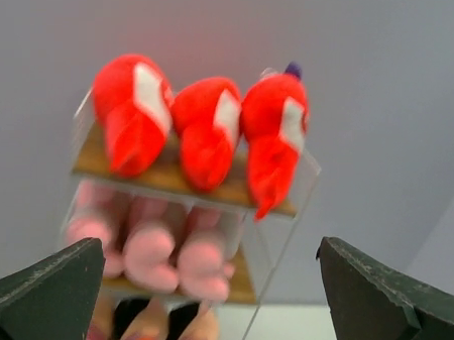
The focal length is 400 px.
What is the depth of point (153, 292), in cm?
54.7
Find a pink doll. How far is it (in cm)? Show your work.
Location: (101, 207)
Edge pixels: (68, 225), (119, 230)
Apparent span = √((119 - 68)² + (230 - 225)²) = 51 px
True span ≈ 6.9 cm
Distance = focal length × true span / apparent span = 400 × 6.9 / 51 = 54.1 cm
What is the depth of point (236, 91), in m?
0.529
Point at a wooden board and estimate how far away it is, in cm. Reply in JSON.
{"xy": [164, 177], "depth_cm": 49.1}
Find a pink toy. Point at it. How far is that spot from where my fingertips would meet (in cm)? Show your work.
Where the fingertips would meet: at (211, 243), depth ≈ 14.9 cm
Pink toy: at (157, 220), depth ≈ 54.1 cm
Ahead = object depth - fingertip depth = 54.1 - 14.9 = 39.2 cm
Right of the fingertips ≈ -8.8 cm
Down from the fingertips ≈ 1.1 cm
Total distance = √(ahead² + right² + down²) = √(39.2² + (-8.8)² + 1.1²) = 40.2 cm
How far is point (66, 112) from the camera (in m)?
0.625
